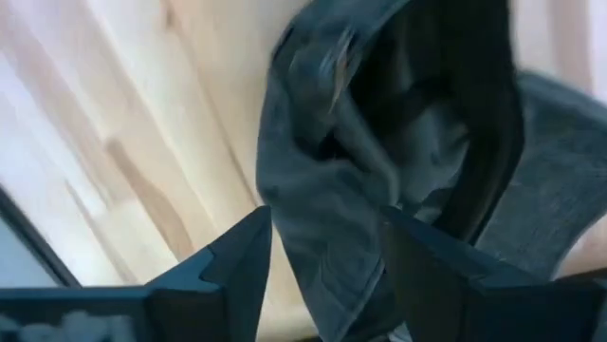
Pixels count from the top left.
Point <541, 104> has a depth from the camera of 18.2 cm.
Measured from the camera, the table @ <224, 152> is 19.8 cm away.
The distance from the camera to point <230, 133> is 19.3 cm.
From the viewpoint of this photo, point <212, 88> is 18.4 cm away.
Looking through the camera, point <412, 73> is about 17.1 cm away.
